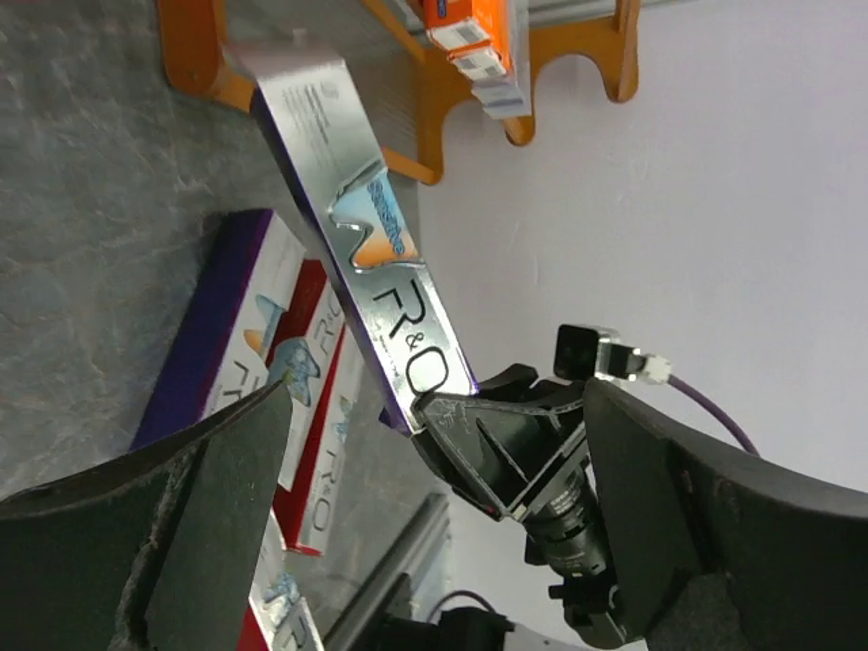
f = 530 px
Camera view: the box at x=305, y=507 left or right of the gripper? left
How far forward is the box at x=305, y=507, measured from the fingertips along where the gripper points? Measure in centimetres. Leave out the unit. 6.8
